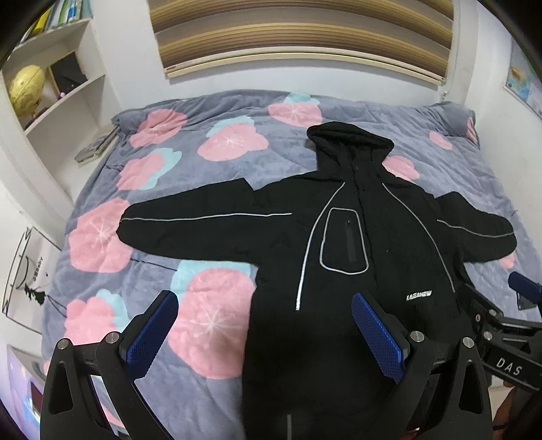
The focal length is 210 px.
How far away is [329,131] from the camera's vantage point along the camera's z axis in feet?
1.861

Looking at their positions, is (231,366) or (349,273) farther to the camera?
(349,273)

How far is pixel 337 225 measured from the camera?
0.444m

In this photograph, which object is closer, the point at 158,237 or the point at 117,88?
the point at 158,237

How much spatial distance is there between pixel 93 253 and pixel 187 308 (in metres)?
0.353

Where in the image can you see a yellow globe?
[25, 88]

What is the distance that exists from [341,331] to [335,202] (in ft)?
0.966

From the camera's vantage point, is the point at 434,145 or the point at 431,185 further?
the point at 434,145

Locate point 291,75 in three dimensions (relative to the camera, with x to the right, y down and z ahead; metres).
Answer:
(0.103, -0.666, 0.719)

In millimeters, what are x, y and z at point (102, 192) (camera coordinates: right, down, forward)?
(-584, -132, 561)

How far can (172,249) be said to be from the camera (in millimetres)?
435

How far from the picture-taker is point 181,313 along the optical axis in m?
0.364

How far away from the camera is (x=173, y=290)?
15.38 inches

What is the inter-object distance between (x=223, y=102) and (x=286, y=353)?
2.929 feet

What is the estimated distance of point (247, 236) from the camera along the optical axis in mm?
426

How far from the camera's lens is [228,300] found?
0.379m

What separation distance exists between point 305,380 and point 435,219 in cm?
49.1

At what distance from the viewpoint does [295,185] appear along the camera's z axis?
0.513 meters
